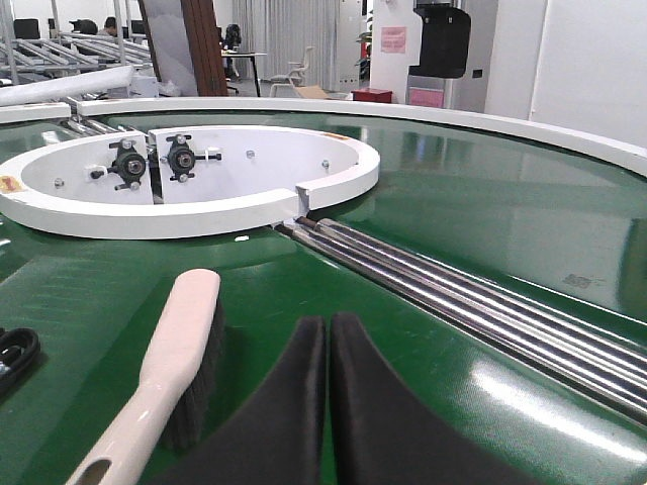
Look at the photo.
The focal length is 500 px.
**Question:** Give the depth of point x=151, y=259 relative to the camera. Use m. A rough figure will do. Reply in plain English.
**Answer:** Point x=151, y=259 is at a depth of 0.57 metres.

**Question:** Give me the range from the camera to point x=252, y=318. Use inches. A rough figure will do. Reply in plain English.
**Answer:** The camera is separated from point x=252, y=318 by 18 inches.

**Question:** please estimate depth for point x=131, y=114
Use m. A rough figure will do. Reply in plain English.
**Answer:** The distance between the lens and point x=131, y=114 is 1.54 metres.

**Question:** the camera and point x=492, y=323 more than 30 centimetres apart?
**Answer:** Yes

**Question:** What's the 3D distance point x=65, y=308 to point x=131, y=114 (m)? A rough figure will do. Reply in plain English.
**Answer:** The straight-line distance between point x=65, y=308 and point x=131, y=114 is 1.20 metres.

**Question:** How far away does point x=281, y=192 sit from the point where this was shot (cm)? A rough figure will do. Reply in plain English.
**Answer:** The camera is separated from point x=281, y=192 by 69 centimetres.

